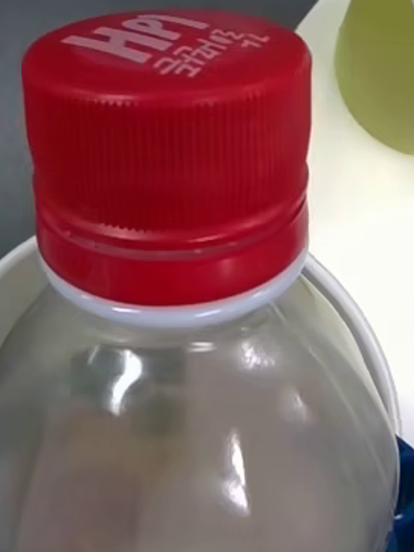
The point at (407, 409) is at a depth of 20 inches.
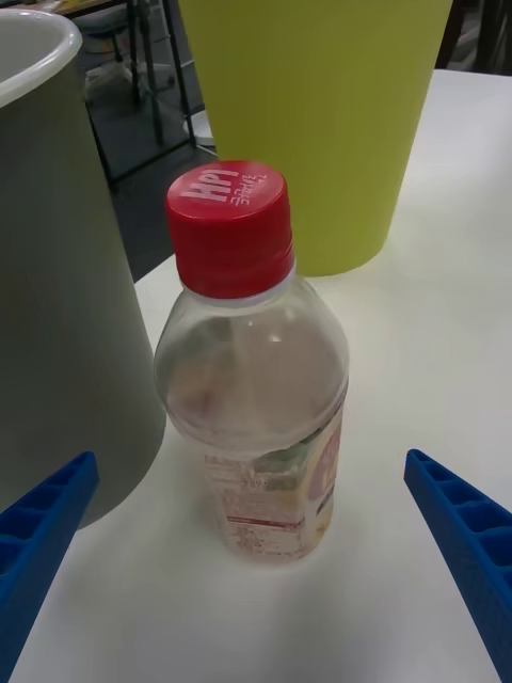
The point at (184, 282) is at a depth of 4 inches.
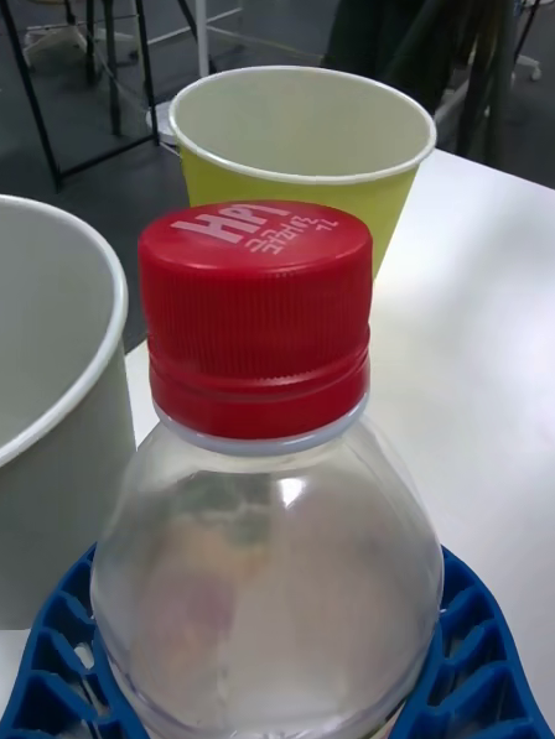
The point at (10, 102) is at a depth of 103 inches.
